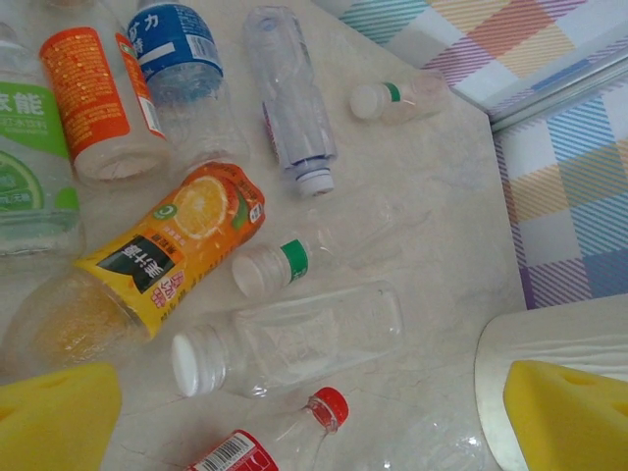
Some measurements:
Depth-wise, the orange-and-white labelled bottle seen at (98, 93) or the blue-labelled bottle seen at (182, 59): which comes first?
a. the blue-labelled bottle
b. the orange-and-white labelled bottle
b

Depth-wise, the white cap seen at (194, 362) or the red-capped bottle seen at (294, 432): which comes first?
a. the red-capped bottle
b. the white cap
b

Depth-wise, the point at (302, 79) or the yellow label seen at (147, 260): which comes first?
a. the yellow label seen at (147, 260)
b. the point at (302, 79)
a

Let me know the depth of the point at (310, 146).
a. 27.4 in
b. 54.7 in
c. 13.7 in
c

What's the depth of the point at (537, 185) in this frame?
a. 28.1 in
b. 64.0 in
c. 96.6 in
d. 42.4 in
a

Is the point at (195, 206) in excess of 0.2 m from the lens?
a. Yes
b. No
a

